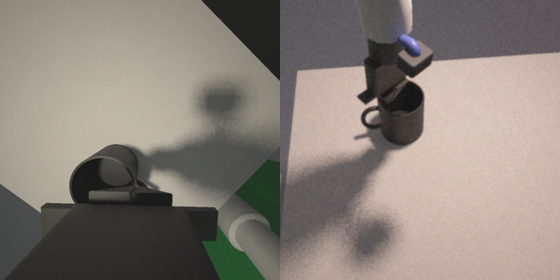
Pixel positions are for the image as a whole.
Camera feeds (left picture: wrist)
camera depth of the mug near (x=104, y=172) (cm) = 29.3
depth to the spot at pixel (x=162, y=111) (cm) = 27.7
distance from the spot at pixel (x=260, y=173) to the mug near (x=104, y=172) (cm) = 69.4
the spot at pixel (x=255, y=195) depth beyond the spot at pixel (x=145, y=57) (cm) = 29.3
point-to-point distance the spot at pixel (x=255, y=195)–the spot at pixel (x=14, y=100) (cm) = 82.6
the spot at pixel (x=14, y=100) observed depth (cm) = 28.5
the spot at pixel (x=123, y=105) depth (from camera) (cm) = 27.8
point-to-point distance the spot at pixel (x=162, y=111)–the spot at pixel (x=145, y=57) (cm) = 10.5
